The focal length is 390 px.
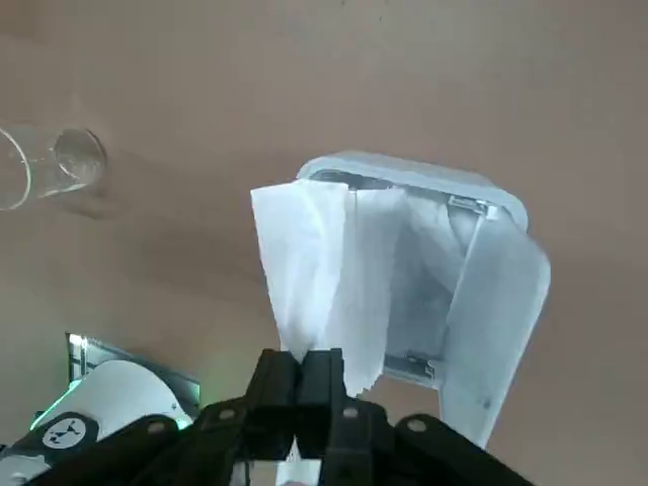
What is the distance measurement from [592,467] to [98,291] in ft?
1.96

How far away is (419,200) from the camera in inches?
11.14

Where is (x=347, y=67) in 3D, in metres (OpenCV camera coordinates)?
(0.018, -0.157, 0.341)

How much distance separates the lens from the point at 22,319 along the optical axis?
0.54m

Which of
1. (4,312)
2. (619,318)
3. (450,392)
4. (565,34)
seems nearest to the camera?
(450,392)

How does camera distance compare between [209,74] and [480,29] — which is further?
[209,74]

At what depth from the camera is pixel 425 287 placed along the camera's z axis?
0.30m

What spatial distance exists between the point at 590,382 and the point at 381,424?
0.38 m

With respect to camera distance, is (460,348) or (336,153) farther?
(336,153)

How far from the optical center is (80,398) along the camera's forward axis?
0.45 meters

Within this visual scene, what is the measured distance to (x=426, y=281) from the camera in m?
0.30

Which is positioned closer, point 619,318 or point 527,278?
point 527,278

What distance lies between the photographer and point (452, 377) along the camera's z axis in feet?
0.82

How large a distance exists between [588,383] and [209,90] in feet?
1.53

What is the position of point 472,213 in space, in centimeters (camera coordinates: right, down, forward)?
(9.9, -2.3, 26.8)

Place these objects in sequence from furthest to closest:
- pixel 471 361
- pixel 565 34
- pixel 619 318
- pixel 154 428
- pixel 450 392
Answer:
1. pixel 619 318
2. pixel 565 34
3. pixel 450 392
4. pixel 471 361
5. pixel 154 428

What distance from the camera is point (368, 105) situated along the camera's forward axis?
0.35 m

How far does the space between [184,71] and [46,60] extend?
6.36 inches

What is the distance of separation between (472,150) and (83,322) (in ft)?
1.68

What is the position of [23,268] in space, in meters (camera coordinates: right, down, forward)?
(-0.396, 0.028, 0.506)

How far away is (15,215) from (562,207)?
0.61 m

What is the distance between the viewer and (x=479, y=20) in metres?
0.31

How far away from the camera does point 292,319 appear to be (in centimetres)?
15.6
